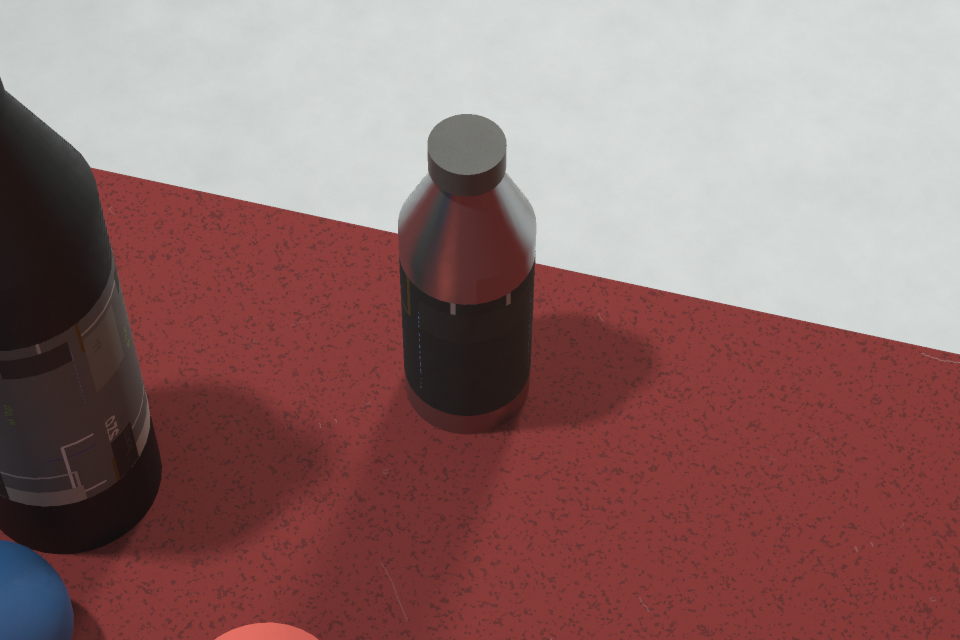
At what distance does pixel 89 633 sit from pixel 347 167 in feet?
3.506

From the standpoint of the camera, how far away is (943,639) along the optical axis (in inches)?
32.82

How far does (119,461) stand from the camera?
82.1 cm

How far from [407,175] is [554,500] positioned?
3.341ft

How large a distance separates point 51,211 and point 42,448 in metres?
0.123

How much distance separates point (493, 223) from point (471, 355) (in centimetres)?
7.4

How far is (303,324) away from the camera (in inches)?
36.32

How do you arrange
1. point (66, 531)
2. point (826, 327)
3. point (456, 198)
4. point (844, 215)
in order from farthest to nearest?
point (844, 215) → point (826, 327) → point (66, 531) → point (456, 198)

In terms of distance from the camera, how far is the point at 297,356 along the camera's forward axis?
91.3cm

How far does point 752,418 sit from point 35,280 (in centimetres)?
33.6

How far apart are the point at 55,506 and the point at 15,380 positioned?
0.092 m

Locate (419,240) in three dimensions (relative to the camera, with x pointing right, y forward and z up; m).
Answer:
(-0.024, 0.797, 0.031)

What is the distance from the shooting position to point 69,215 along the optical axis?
70.9cm

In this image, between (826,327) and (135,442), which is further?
(826,327)

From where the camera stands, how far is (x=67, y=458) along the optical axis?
797 millimetres

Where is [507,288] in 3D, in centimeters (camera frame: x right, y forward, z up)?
(1.1, 81.0, 1.2)

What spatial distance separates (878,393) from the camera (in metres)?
0.902

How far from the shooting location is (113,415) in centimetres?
79.7

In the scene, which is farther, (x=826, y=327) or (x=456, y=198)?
(x=826, y=327)

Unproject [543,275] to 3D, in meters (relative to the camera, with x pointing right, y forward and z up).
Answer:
(0.029, 0.939, 0.020)

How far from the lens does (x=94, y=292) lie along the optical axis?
0.740 meters

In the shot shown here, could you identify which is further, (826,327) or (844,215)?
(844,215)

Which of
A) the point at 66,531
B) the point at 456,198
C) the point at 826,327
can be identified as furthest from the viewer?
the point at 826,327
